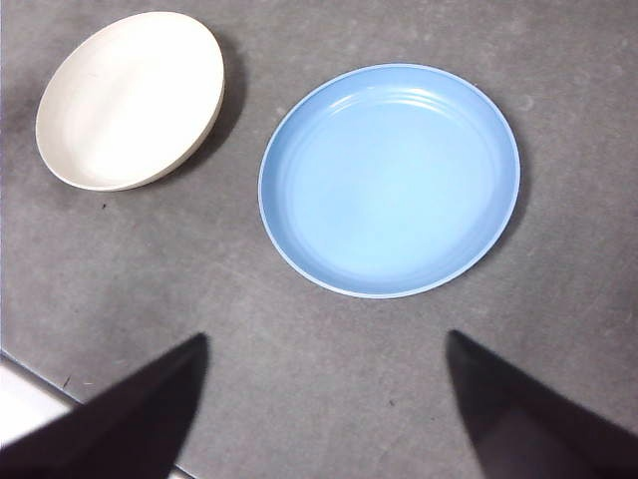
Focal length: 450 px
the glossy blue plate at column 390, row 180_width ... 0.20 m
viewer distance to the glossy blue plate at column 390, row 180 ... 0.37 m
